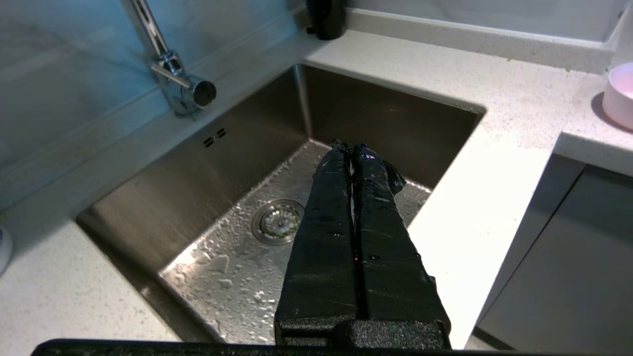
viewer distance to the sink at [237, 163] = 68 cm
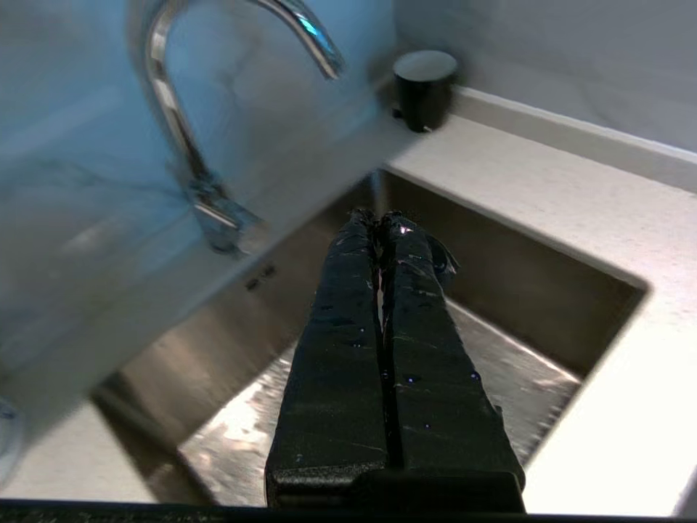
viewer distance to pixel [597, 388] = 45 cm
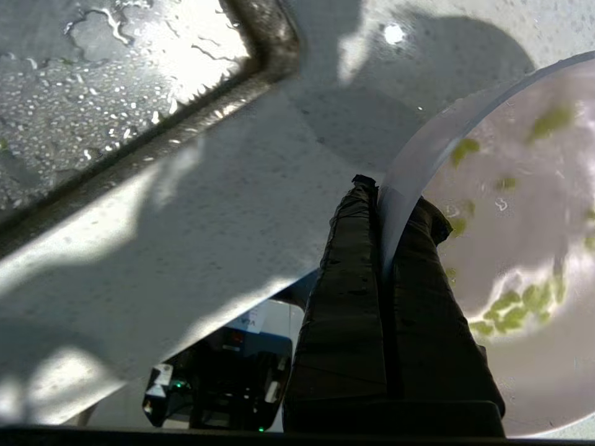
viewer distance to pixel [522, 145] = 15 cm
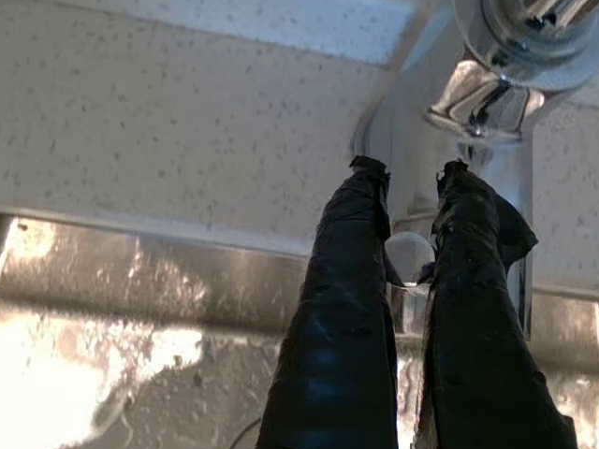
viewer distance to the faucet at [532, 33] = 16 cm
